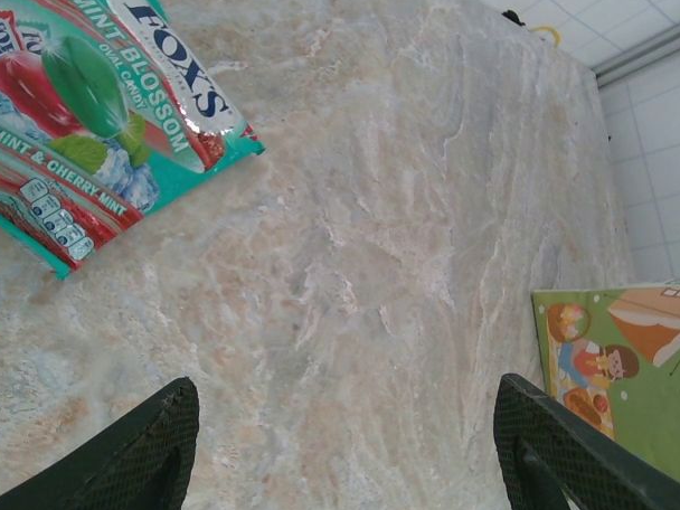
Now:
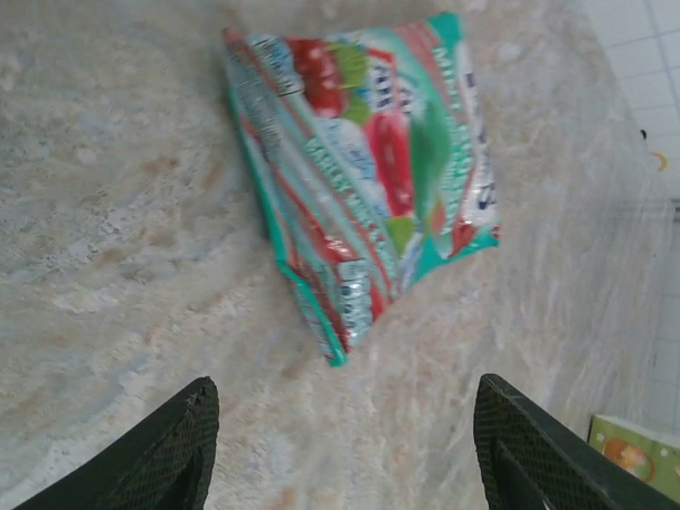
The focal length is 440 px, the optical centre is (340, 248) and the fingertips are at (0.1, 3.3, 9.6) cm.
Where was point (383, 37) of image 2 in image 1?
[1, 1]
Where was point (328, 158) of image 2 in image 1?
out of view
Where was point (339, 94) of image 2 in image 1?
out of view
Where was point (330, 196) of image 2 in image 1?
out of view
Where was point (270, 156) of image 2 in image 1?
out of view
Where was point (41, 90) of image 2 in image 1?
out of view
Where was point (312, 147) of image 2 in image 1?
out of view
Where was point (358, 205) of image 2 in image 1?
[5, 136]
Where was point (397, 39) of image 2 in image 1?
out of view
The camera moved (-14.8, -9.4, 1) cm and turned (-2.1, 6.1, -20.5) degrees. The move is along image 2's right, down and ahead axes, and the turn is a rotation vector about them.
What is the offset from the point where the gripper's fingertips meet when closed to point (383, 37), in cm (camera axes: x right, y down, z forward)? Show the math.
In image 1: (1, 1)
Lens distortion: small
Without the rotation = (1, 1) rotated by (2.1, -6.1, 20.5) degrees = (38, -167)
Disparity in x = 38 − 383 = -345 px
Pixels from centre = 38 − 340 = -302 px
Depth = (focal length × move right − pixels from centre × move ahead) / disparity = (440 × (-14.8) − (-302) × 1) / (-345) = (-6512 − (-302)) / (-345) = -6210 / (-345) = 18.0 cm
Right of the camera = (x − centre x) × depth / focal length = (383 − 340) × 18.0 / 440 = 1.8 cm
Down from the camera = (y − centre y) × depth / focal length = (37 − 248) × 18.0 / 440 = -8.6 cm
From the fingertips = (right, down, depth) − fingertips = (1.8, -8.6, 18.0) − (0.1, 3.3, 9.6) = (1.7, -11.9, 8.4) cm
Between the fingers? no
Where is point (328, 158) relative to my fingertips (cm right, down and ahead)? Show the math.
In image 1: out of view, so can't triangulate
Estimated depth ≈ 15.8 cm
Right of the camera = (x − centre x) × depth / focal length = (328 − 340) × 15.8 / 440 = -0.4 cm
Down from the camera = (y − centre y) × depth / focal length = (158 − 248) × 15.8 / 440 = -3.2 cm
From the fingertips = (right, down, depth) − fingertips = (-0.4, -3.2, 15.8) − (0.1, 3.3, 9.6) = (-0.5, -6.5, 6.2) cm
Between the fingers? no
